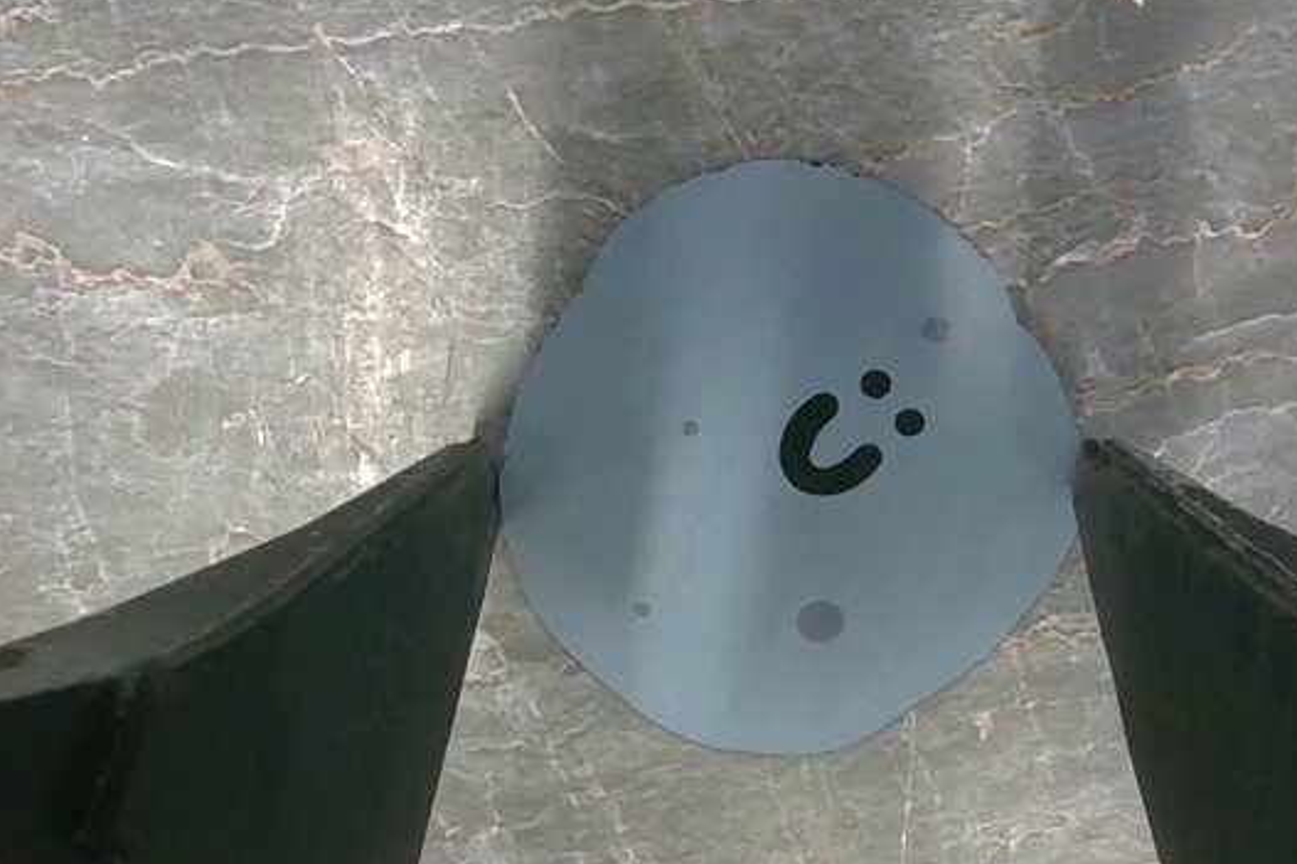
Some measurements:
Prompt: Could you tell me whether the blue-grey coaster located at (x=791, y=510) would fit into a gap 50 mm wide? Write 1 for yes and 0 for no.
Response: 0

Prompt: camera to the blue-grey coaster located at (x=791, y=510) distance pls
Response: 155 mm.

